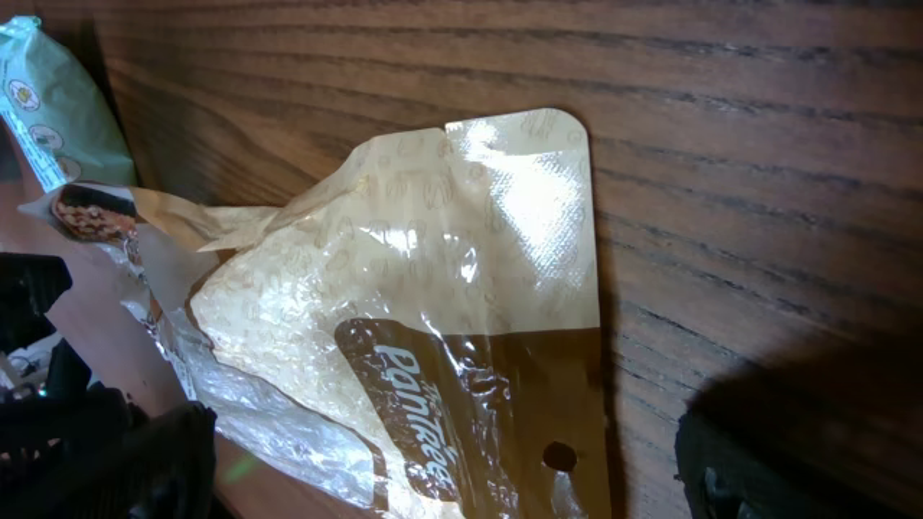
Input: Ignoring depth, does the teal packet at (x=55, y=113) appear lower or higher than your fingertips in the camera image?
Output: higher
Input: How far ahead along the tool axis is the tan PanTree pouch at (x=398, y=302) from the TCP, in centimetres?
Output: 2.4
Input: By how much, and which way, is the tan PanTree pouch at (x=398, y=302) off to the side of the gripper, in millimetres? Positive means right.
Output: -14
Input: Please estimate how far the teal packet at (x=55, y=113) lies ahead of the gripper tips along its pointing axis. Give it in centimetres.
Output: 13.7
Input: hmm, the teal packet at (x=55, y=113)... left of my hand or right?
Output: left
